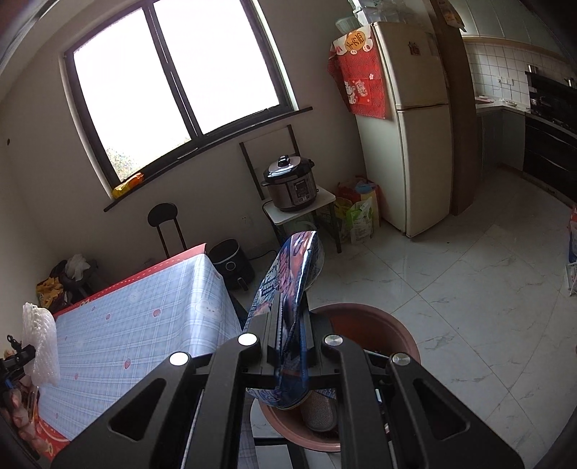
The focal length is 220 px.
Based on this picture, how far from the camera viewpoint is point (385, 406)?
0.055 m

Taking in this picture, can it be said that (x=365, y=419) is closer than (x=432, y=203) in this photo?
Yes

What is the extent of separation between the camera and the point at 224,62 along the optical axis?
3.696ft

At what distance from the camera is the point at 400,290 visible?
1117 mm

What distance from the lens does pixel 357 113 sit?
1225mm

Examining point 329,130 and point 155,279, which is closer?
point 155,279

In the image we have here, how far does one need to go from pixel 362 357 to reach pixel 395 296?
47.84 inches

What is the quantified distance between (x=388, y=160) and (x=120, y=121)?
5.952ft

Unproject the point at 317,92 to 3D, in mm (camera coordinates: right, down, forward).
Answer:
(206, -1020, 1277)

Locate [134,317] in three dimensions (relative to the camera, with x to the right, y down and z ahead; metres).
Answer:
(-0.425, 0.215, 0.483)

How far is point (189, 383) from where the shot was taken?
0.059 metres

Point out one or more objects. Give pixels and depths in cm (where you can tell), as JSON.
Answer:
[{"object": "crumpled blue wrapper", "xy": [291, 285], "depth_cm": 11.7}, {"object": "slipper", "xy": [318, 411]}, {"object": "cooker", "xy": [288, 182], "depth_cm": 113.7}, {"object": "brown basin", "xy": [374, 325], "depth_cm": 34.9}]

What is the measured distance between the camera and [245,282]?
150.8 centimetres

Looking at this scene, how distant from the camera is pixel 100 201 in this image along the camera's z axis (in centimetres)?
111.6

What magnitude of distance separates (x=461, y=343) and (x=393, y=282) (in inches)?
21.81

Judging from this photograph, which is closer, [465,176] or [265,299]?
[265,299]

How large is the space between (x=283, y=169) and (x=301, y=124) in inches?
19.31

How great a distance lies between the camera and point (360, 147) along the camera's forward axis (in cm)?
156.2
